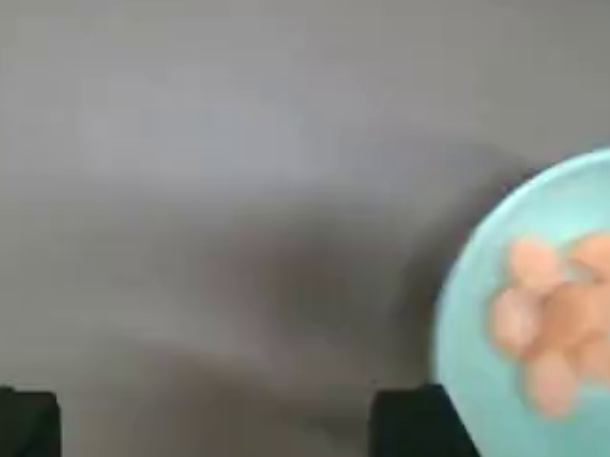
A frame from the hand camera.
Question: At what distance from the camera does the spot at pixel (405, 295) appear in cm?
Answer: 27.0 centimetres

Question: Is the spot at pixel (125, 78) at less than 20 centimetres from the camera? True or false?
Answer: false

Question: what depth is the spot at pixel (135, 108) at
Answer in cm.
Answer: 26.4 centimetres

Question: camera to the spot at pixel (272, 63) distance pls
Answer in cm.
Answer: 26.5 centimetres

